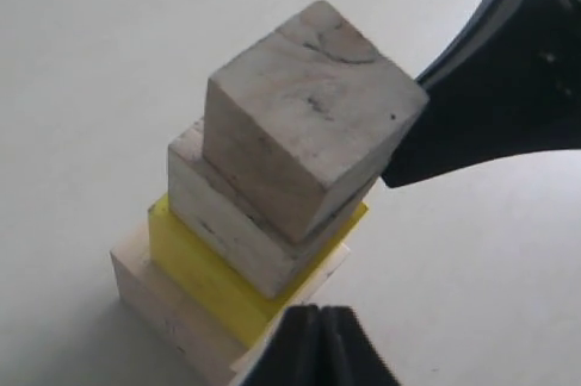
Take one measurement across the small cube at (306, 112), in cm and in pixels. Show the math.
Actual size ≈ 5.4 cm
Endpoints: (235, 186), (372, 46)
Size in pixels = √((372 − 235)² + (186 − 46)²) = 196 px
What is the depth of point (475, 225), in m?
0.410
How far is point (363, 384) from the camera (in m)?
0.086
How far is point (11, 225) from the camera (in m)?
0.335
